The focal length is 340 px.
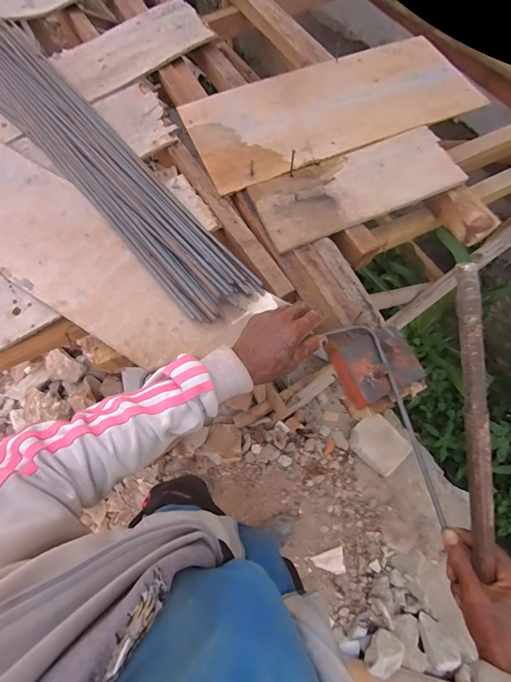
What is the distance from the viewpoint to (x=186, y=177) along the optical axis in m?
0.645

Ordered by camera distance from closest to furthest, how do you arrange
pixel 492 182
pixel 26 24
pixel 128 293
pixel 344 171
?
pixel 128 293 < pixel 344 171 < pixel 492 182 < pixel 26 24

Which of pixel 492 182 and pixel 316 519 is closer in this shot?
pixel 492 182

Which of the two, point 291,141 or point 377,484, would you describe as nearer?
point 291,141

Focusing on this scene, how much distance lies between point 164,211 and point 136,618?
54.8 centimetres

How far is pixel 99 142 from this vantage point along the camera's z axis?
642 mm

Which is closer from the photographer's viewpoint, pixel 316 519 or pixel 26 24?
pixel 26 24

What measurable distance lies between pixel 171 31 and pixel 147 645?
106.7 centimetres

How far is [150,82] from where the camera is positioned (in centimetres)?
73.3

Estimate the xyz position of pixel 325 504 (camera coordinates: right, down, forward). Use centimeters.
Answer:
(27.5, 64.7, 134.7)

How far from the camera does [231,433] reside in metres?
1.394

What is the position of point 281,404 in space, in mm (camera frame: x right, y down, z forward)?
(107, 266, 1428)

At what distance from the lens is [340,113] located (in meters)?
0.680

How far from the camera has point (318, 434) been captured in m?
1.409

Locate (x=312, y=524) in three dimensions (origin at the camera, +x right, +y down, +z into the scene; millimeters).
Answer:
(224, 721, 1336)

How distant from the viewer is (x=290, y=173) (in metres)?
0.621

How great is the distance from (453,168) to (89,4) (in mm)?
991

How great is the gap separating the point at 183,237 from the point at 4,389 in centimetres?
143.7

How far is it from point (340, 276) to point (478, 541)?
0.380 metres

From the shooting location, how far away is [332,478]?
1.362m

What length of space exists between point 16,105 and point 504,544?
2.321 m

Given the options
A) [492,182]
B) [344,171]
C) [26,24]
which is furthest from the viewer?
[26,24]

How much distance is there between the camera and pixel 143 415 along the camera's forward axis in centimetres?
36.7
